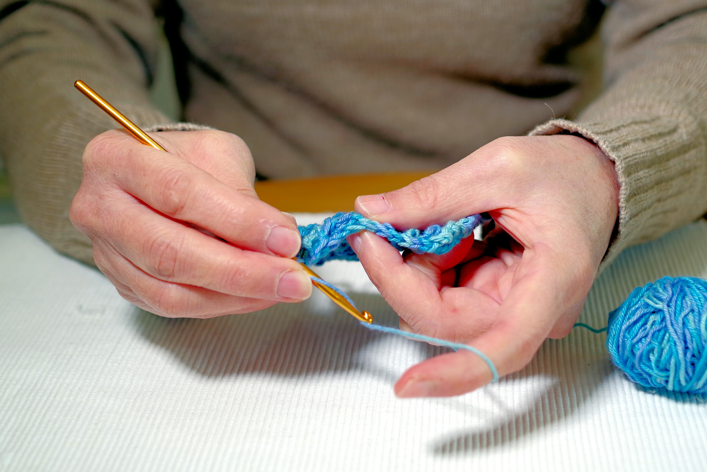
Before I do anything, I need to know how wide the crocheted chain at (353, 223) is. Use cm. 1.4cm
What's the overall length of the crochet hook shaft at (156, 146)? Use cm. 13.5cm
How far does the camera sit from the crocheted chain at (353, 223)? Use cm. 22.3cm
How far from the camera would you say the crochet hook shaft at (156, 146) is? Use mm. 225mm
